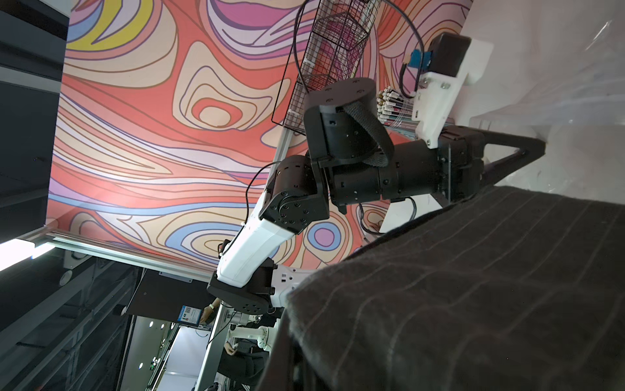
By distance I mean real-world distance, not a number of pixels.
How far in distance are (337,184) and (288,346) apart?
0.183 meters

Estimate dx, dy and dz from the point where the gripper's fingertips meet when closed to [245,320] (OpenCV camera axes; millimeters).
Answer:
(-116, 184, 346)

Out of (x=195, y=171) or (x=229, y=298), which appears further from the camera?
(x=195, y=171)

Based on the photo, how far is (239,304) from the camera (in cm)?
37.9

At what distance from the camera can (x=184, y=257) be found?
0.694 m

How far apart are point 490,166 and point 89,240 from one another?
94.1 cm

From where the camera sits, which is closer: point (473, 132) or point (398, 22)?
point (473, 132)

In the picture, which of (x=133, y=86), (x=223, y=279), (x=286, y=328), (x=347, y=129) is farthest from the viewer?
(x=133, y=86)

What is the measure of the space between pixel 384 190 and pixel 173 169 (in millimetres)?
611

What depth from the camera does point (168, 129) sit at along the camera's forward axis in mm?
607

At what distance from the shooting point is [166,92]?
58.5cm

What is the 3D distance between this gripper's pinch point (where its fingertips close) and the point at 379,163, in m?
0.167

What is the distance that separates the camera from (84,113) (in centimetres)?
57.4

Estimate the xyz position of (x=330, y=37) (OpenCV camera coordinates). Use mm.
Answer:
(74, -401, 593)

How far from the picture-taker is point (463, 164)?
0.207 m

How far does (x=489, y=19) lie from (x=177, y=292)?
1173 millimetres

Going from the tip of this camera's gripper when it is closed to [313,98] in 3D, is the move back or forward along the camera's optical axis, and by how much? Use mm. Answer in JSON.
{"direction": "forward", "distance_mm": 112}

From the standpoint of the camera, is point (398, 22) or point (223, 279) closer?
point (223, 279)

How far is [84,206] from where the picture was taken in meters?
0.628

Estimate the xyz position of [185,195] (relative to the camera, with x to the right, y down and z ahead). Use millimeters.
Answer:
(-350, -1, 652)

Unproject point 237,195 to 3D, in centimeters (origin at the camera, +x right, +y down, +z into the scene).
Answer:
(-20.0, 0.1, 67.1)

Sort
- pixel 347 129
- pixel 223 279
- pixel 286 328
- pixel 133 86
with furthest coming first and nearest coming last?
pixel 133 86 > pixel 223 279 > pixel 347 129 > pixel 286 328

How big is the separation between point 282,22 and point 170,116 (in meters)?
0.382

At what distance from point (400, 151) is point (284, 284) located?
0.302m

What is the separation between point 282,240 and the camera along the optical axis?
29.0 cm

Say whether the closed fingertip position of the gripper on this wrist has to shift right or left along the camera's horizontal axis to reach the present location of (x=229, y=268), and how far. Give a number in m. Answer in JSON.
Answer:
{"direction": "left", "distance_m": 0.114}

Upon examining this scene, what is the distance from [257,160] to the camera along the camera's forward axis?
2.147ft
